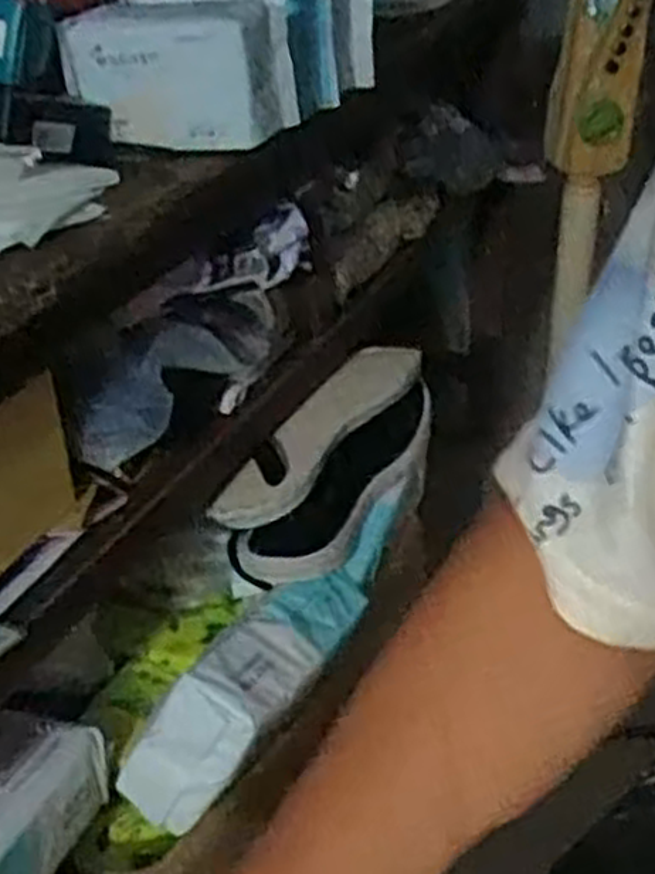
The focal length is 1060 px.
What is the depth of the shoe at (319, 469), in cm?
78.7
